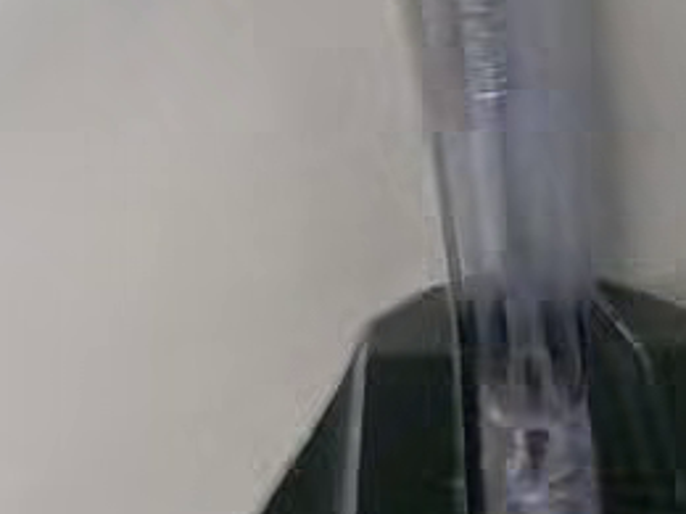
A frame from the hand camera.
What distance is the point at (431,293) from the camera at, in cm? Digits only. 9.5
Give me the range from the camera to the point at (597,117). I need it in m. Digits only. 0.095
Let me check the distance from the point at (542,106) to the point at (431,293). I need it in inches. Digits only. 0.8
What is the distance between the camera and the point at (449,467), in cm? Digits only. 6.8
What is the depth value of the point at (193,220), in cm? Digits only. 10.5
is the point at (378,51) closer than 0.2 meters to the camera Yes
